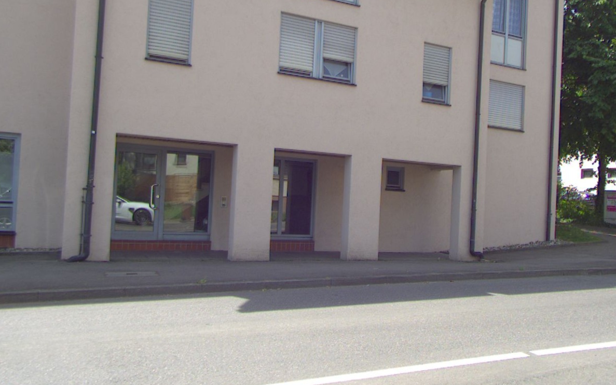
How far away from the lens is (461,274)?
880 centimetres

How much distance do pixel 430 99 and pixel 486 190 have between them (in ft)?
14.5

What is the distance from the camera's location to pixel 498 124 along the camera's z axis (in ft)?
49.9

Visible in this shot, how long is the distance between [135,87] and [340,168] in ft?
18.4

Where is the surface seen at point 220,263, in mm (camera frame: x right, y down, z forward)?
(-1521, 1189, 8859)

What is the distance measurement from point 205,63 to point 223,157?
2532 millimetres

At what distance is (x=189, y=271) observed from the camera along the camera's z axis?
7868 millimetres

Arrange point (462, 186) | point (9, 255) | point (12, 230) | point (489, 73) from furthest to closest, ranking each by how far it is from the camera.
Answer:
point (489, 73) → point (462, 186) → point (12, 230) → point (9, 255)

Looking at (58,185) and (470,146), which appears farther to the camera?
(470,146)

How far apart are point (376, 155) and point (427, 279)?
12.5 ft

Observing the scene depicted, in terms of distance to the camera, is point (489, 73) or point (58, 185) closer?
point (58, 185)

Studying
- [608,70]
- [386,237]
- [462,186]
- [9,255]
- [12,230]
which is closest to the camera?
[9,255]

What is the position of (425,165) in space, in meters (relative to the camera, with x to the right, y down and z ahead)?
(3.25, -0.72, 14.18)

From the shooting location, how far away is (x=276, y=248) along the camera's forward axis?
12.0 meters

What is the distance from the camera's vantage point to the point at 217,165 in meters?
11.7

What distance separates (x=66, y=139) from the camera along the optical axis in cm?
881

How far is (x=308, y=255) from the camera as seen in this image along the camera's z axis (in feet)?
36.2

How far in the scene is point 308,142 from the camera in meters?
10.8

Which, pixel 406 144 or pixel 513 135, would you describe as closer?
pixel 406 144

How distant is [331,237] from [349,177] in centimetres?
229

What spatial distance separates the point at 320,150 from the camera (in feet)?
36.9

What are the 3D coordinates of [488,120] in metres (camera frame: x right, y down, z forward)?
(5.38, -2.06, 15.22)

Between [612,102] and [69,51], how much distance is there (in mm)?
17010
